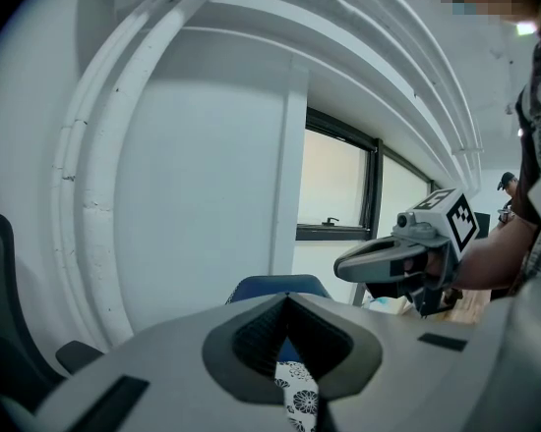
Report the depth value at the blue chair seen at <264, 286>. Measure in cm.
44.0 centimetres
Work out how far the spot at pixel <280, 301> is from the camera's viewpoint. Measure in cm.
9.6 centimetres
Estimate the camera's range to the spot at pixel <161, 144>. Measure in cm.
47.3 centimetres
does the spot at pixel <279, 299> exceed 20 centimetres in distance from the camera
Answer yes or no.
No
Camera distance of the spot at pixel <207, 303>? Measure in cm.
57.1 centimetres
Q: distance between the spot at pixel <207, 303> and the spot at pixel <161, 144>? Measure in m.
0.673 metres
